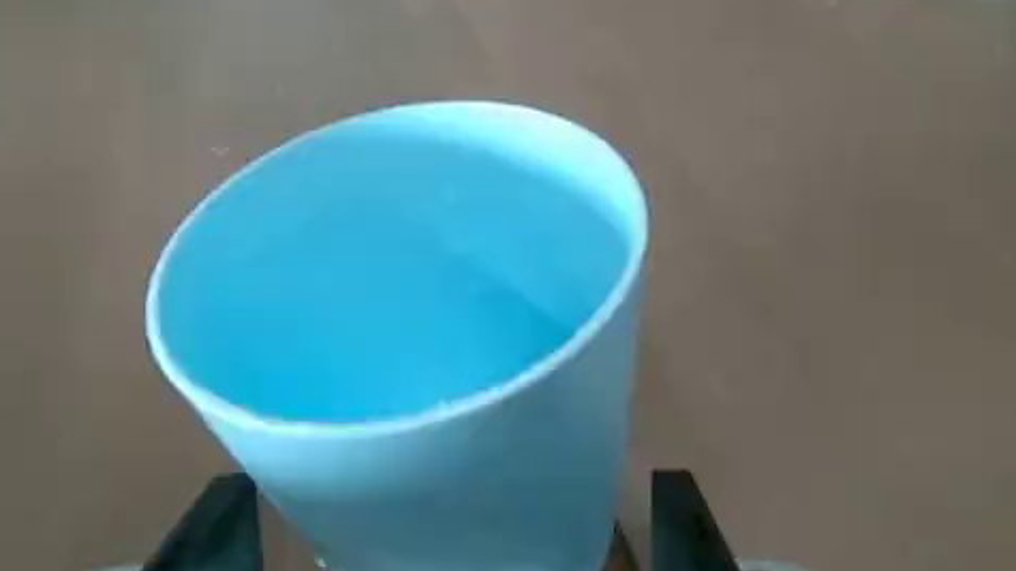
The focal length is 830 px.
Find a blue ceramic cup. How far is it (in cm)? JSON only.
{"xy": [396, 315], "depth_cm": 17.0}
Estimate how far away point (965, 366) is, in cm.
19.2
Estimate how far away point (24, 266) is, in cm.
28.1
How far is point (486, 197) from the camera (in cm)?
15.9
